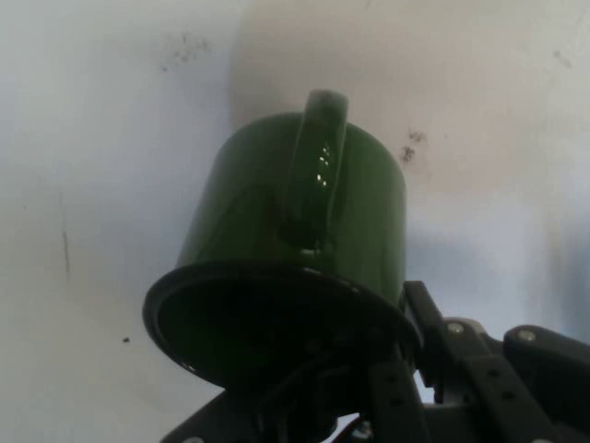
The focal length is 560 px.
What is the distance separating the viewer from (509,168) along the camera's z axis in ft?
0.792

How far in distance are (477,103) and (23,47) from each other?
0.221 metres

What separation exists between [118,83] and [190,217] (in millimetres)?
74

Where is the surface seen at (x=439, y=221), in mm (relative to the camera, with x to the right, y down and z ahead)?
(66, 0, 256)

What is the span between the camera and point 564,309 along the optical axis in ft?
0.834

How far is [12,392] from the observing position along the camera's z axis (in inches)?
14.04

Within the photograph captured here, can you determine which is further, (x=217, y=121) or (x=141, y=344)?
(x=141, y=344)

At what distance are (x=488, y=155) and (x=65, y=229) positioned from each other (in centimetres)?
22.2

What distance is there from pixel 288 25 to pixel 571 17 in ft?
0.375

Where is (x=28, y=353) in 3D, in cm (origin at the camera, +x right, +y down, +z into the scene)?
(-16.3, 8.1, 34.4)

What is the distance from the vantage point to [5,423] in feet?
1.199

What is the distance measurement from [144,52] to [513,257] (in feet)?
0.642

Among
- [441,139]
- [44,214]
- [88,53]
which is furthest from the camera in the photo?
[44,214]

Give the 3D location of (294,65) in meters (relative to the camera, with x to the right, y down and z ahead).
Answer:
(0.000, -0.069, 0.251)

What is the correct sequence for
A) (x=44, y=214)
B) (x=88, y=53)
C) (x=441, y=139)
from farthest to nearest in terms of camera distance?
(x=44, y=214) → (x=88, y=53) → (x=441, y=139)

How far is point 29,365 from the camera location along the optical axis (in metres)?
0.347

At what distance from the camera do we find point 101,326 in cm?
32.4

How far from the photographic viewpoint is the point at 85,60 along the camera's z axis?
0.905 feet

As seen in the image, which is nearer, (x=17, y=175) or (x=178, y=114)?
(x=178, y=114)

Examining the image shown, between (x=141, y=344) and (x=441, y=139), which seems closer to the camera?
(x=441, y=139)

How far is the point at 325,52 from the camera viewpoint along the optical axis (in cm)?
24.5

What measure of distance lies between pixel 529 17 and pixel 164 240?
7.85 inches

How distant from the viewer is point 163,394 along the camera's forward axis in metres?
0.328
